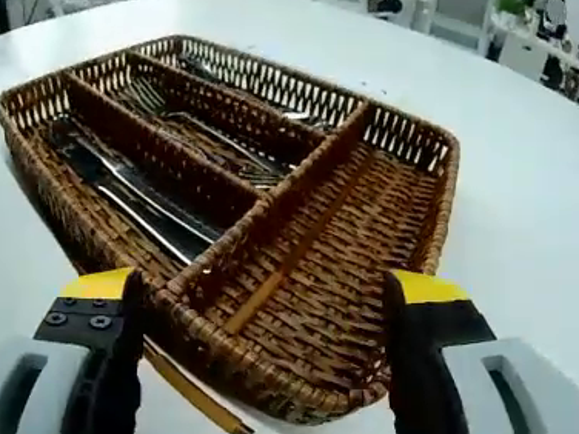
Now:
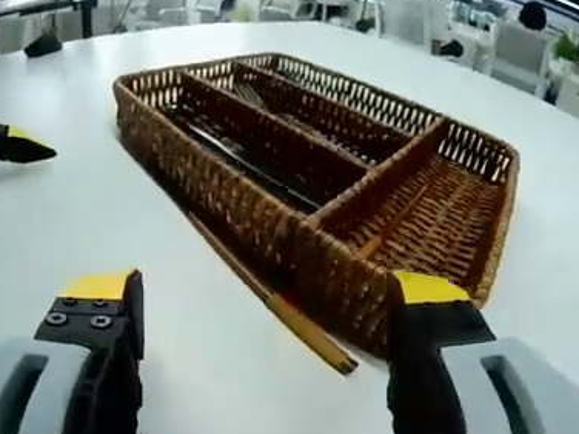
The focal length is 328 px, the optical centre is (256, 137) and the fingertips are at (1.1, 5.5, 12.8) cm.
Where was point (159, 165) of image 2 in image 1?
[40, 197]
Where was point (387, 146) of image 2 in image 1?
[296, 147]
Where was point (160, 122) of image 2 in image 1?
[29, 154]
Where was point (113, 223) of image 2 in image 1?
out of view
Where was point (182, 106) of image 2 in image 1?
[71, 117]
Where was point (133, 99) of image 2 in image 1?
[9, 122]
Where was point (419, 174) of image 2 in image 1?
[338, 174]
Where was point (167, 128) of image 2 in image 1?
[33, 162]
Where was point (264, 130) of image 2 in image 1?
[147, 143]
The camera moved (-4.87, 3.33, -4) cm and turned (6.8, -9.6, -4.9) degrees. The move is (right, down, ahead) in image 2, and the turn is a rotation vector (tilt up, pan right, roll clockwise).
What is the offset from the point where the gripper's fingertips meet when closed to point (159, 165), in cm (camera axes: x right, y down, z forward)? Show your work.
In image 1: (40, 197)
Lens distortion: too large to triangulate
Depth by eye ≈ 25.7 cm
Right of the camera ≈ -7.9 cm
Down from the camera ≈ 2.3 cm
Offset = (right, down, depth) - fingertips = (-7.9, 2.3, 25.7) - (1.1, 5.5, 12.8) = (-9.0, -3.2, 12.9) cm
Would closing now pinch that exact spot? no
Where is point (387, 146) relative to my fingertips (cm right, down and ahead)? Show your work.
In image 1: (296, 147)
Lens distortion: small
Without the rotation = (296, 147) rotated by (-6.8, 9.6, 4.9) degrees = (352, 193)
Parallax in y = 193 - 146 = 47 px
Pixels from centre = 193 - 137 = 56 px
Depth = (focal length × move down - pixels from centre × move ahead) / parallax = (328 × 3.33 - 56 × (-4)) / 47 = (1092.24 - (-224)) / 47 = 1316.24 / 47 = 28.0 cm
Right of the camera ≈ 11.8 cm
Down from the camera ≈ 0.9 cm
Offset = (right, down, depth) - fingertips = (11.8, 0.9, 28.0) - (1.1, 5.5, 12.8) = (10.7, -4.6, 15.2) cm
Would closing now pinch that exact spot? no
